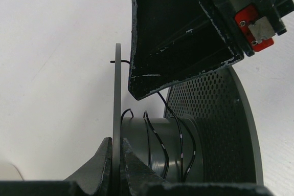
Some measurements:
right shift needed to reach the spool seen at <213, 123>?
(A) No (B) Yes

(B) Yes

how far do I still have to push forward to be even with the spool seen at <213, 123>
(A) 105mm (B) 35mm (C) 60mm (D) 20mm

(D) 20mm

